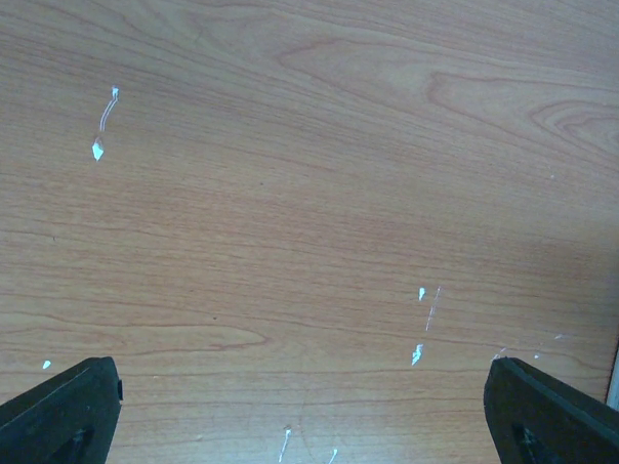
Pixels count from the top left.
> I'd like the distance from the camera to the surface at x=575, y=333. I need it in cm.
30.3 centimetres.
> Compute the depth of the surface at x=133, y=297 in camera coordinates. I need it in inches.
7.9 inches.
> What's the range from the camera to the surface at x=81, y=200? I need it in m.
0.197 metres.
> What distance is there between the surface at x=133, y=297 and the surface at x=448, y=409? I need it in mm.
206 millimetres.
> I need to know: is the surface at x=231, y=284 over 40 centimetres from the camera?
No.
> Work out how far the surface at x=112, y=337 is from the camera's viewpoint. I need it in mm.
196 millimetres.
